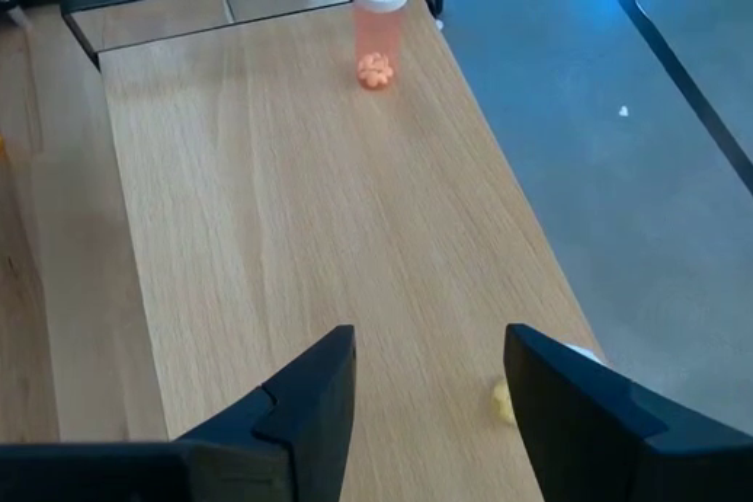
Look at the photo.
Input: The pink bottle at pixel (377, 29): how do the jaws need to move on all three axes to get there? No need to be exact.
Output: 1 in left, 3 in up, 7 in forward.
